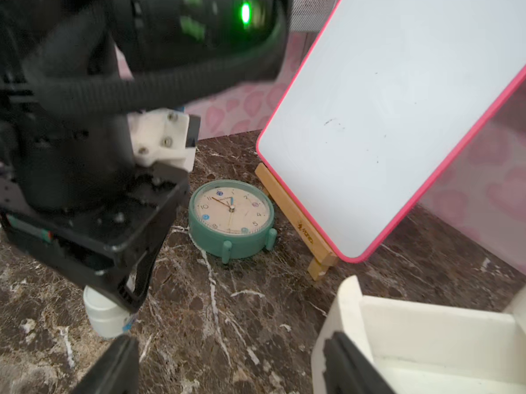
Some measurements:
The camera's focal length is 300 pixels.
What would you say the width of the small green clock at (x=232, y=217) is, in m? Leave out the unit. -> 0.127
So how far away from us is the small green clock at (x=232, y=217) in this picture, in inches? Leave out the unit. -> 16.6
